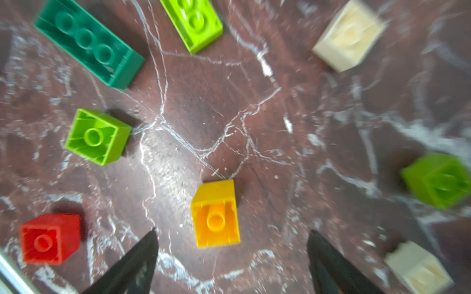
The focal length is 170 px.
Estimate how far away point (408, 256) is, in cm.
15.8
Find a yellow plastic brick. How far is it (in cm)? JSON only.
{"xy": [213, 203], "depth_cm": 12.2}
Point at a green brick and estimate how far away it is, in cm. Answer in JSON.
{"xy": [98, 135], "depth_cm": 13.4}
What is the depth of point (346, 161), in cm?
15.9
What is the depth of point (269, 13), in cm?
14.2
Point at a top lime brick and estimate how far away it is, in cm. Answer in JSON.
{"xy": [192, 14], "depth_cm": 13.0}
